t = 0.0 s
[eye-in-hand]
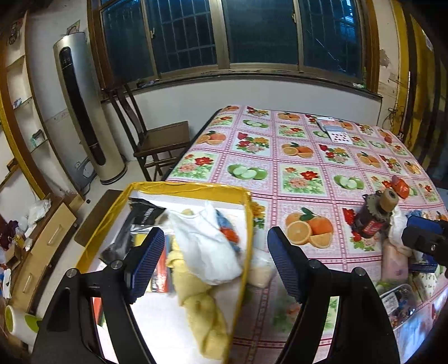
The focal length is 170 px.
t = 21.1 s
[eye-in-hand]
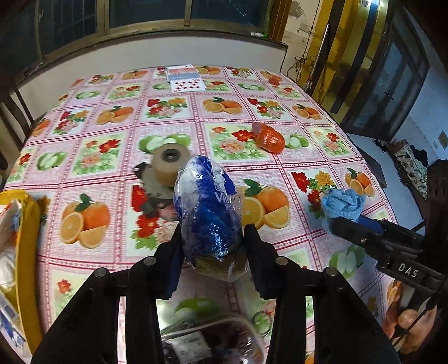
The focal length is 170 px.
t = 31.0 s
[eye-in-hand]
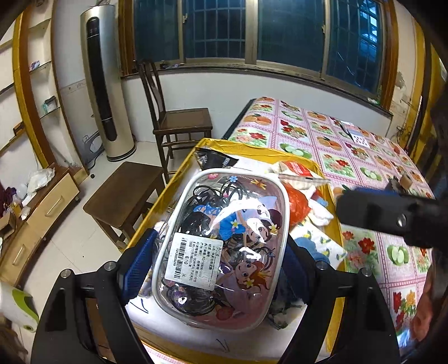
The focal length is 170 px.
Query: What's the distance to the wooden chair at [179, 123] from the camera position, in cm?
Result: 117.4
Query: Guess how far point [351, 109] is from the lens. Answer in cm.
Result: 102.3
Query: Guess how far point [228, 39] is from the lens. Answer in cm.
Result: 116.9
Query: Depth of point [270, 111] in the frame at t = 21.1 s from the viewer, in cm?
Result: 37.4
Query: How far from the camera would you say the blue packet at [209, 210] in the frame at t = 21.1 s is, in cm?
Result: 9.7
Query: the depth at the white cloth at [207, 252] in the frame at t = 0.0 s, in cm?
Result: 16.9
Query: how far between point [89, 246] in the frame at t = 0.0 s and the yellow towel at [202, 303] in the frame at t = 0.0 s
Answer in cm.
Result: 18.9
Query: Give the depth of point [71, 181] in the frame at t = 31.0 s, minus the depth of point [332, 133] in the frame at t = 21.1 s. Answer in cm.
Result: 72.1
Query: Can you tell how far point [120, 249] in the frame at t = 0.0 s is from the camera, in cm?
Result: 20.6
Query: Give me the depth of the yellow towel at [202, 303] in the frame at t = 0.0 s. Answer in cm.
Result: 15.7
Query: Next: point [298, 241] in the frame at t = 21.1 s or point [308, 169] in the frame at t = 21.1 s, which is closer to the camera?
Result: point [298, 241] in the frame at t = 21.1 s
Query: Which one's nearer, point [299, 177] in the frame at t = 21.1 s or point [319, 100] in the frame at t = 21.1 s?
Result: point [299, 177] in the frame at t = 21.1 s
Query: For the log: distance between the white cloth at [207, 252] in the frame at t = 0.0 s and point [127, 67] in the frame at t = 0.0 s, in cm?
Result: 192.0
